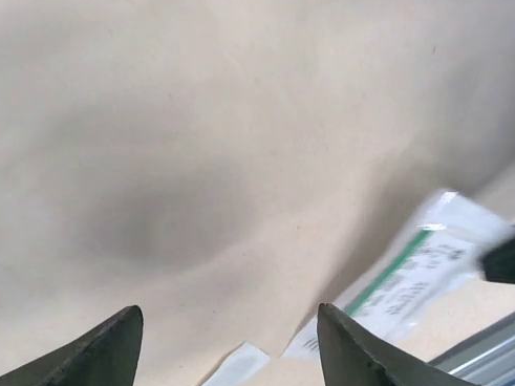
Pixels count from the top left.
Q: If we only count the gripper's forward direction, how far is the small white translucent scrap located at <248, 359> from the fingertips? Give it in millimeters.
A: 20 millimeters
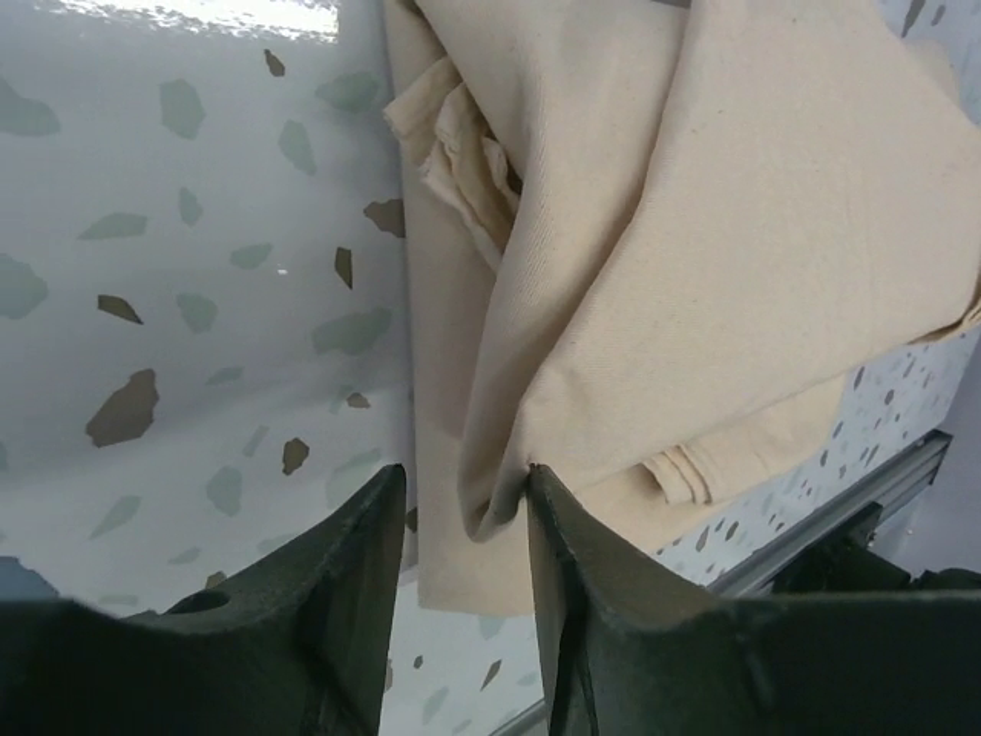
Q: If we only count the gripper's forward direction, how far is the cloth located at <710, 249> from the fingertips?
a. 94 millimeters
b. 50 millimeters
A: b
